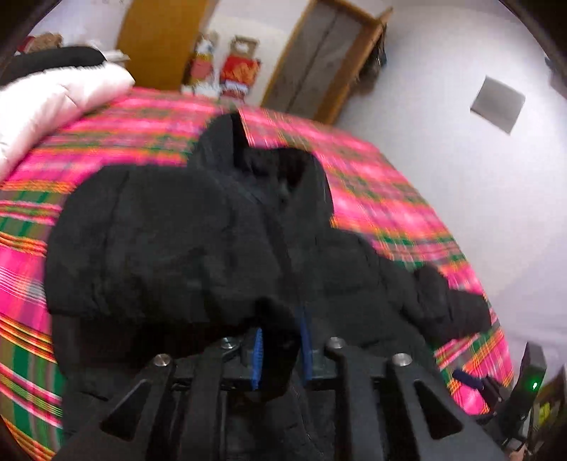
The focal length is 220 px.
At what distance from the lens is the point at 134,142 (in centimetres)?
37.5

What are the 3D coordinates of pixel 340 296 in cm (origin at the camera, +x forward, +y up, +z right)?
(25.4, -6.4, 7.4)

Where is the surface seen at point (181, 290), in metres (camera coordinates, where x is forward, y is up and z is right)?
(0.097, -0.022, -0.048)

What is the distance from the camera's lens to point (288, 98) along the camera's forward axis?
2.436 m

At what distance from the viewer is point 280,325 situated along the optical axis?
10.5cm

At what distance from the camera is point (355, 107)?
2103 millimetres

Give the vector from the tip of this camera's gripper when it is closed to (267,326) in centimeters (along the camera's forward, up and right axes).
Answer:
(-2.5, -0.7, -0.7)

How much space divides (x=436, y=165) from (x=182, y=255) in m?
1.701

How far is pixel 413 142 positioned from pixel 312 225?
1.694 meters

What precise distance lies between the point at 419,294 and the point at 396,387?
0.285 m

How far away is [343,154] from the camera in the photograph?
772 mm

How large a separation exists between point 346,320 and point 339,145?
2.667 ft

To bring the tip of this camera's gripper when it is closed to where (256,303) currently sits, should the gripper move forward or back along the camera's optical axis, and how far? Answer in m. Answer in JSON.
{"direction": "back", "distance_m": 0.028}

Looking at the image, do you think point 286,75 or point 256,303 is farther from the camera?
point 286,75

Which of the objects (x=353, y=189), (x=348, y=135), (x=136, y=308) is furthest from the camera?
(x=348, y=135)

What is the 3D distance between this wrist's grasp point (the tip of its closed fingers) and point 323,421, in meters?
0.131

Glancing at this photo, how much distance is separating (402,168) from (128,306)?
1898 mm

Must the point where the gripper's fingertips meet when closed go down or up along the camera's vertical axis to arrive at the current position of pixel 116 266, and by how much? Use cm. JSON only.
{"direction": "up", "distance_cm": 2.4}

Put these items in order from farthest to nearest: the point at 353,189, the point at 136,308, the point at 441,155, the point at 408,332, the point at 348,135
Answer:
1. the point at 441,155
2. the point at 348,135
3. the point at 353,189
4. the point at 408,332
5. the point at 136,308

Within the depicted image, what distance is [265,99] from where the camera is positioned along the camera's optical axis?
2.193 meters

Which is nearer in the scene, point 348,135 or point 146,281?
point 146,281

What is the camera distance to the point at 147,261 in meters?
0.096

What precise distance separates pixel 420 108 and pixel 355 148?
3.711ft

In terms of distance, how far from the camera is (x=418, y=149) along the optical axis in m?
1.340

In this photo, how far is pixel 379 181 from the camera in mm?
697

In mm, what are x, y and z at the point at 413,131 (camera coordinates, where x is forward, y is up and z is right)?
(1372, 927, 1091)

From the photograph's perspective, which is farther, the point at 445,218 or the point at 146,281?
the point at 445,218
